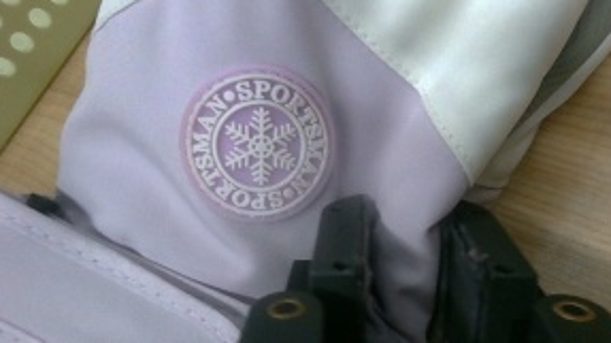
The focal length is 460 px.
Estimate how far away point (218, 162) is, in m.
0.09
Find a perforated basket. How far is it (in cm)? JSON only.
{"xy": [1, 13], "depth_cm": 21.5}
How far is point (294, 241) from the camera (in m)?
0.10
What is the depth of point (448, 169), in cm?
9.0
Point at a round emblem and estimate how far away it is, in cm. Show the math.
Location: (256, 135)
Edge pixels: (256, 69), (256, 216)
Span in pixels = 216 - 69 = 147 px
Actual span ≈ 2.9 cm
Distance = focal length · actual span / span in pixels = 460 · 2.9 / 147 = 9.1 cm
